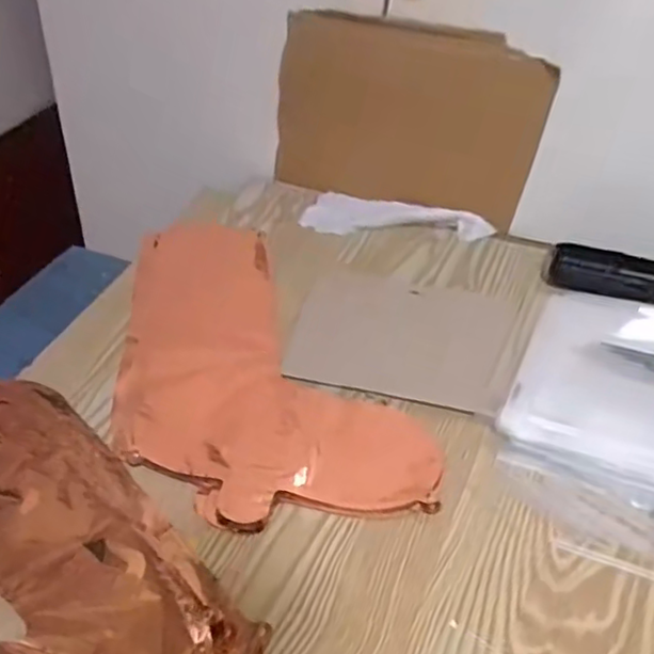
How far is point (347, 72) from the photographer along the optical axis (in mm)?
828

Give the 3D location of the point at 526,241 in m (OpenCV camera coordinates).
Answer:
(0.203, -0.079, 0.827)

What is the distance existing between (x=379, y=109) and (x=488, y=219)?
0.556 feet

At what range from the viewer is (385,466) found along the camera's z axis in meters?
0.544

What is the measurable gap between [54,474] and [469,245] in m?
0.517

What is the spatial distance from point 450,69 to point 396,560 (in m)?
0.524

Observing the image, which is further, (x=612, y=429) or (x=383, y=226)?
(x=383, y=226)

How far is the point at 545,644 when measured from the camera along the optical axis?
17.23 inches

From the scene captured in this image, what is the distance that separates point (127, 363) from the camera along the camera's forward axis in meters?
0.624

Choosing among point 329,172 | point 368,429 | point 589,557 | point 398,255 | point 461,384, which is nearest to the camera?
point 589,557

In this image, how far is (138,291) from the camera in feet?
2.337

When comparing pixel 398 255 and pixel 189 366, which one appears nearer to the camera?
pixel 189 366

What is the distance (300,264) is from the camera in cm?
76.0

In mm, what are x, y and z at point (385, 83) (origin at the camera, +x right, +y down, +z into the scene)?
(50, -245, 823)

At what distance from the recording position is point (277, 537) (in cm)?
48.2

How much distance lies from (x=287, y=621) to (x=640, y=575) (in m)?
0.246

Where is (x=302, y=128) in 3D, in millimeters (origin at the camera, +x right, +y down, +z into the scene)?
(-39, -220, 870)

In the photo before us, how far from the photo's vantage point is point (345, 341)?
0.679 metres

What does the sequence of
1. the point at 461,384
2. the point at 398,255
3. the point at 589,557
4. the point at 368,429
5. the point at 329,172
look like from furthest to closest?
the point at 329,172
the point at 398,255
the point at 461,384
the point at 368,429
the point at 589,557

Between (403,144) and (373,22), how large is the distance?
123 millimetres

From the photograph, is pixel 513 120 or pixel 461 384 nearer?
pixel 461 384

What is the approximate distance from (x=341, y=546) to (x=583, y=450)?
0.713ft

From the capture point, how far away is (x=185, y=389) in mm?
595
